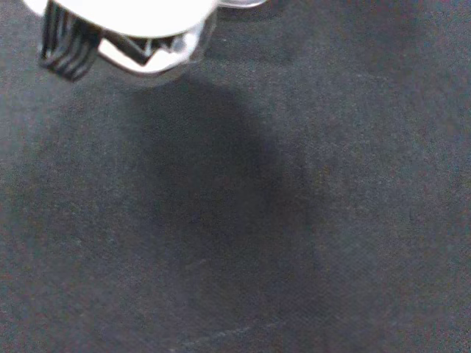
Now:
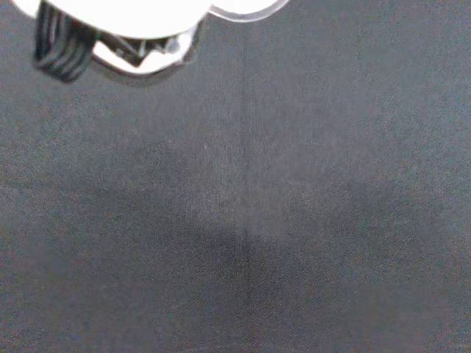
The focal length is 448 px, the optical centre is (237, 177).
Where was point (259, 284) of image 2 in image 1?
[321, 224]
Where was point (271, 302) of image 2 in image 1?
[343, 249]
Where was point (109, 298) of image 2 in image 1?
[84, 258]
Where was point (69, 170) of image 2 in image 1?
[20, 79]
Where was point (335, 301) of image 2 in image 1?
[447, 242]
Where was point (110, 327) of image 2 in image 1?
[86, 302]
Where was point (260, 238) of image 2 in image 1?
[315, 157]
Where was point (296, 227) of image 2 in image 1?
[371, 137]
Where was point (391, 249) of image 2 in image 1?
out of view
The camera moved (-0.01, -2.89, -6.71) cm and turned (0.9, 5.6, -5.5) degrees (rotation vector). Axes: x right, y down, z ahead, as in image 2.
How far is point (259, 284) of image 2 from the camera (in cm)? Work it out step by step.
In image 1: (321, 224)
Lens distortion: small
With the camera's turn undone = (321, 224) rotated by (-0.9, -5.6, 5.5) degrees = (271, 236)
Shift in y = 236 − 284 = -48 px
Pixels from centre = 236 − 177 = 59 px
Depth = (focal length × move down − pixels from centre × move ahead) ÷ shift = (448 × (-2.89) − 59 × (-6.71)) ÷ (-48) = (-1294.72 − (-395.89)) ÷ (-48) = -898.83 ÷ (-48) = 18.7 cm
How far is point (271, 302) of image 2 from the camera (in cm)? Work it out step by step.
In image 1: (343, 249)
Lens distortion: small
With the camera's turn undone = (343, 249) rotated by (-0.9, -5.6, 5.5) degrees = (290, 263)
Shift in y = 263 − 302 = -39 px
Pixels from centre = 263 − 177 = 86 px
Depth = (focal length × move down − pixels from centre × move ahead) ÷ shift = (448 × (-2.89) − 86 × (-6.71)) ÷ (-39) = (-1294.72 − (-577.06)) ÷ (-39) = -717.66 ÷ (-39) = 18.4 cm
